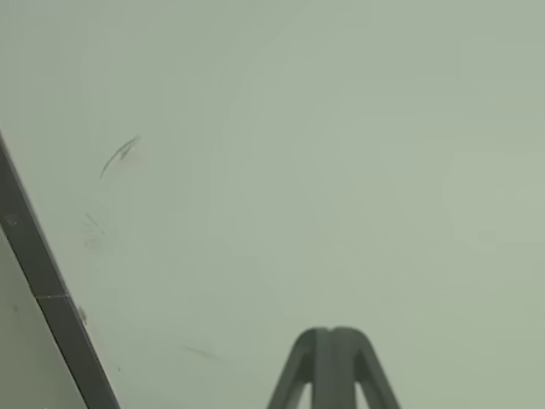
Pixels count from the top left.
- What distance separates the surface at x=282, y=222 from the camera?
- Roughly 617 millimetres
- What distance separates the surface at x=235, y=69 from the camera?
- Roughly 562 millimetres
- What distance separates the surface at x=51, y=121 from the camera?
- Roughly 636 millimetres
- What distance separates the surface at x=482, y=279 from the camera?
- Roughly 583 millimetres
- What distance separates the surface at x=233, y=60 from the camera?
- Roughly 560 millimetres
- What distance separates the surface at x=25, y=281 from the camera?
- Roughly 725 millimetres
